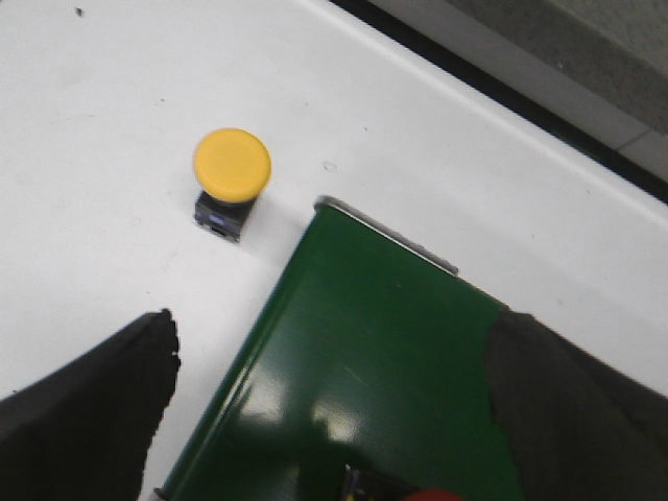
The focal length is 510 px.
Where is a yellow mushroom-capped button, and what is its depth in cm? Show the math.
Pixel: (233, 162)
Edges: (194, 165), (270, 165)
Apparent span = 270 - 194 = 76 px
Actual span ≈ 3.6 cm
Depth = focal length * actual span / apparent span = 510 * 3.6 / 76 = 24.2 cm
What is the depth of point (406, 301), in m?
0.255
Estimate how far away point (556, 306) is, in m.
0.346
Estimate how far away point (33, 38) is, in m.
0.323
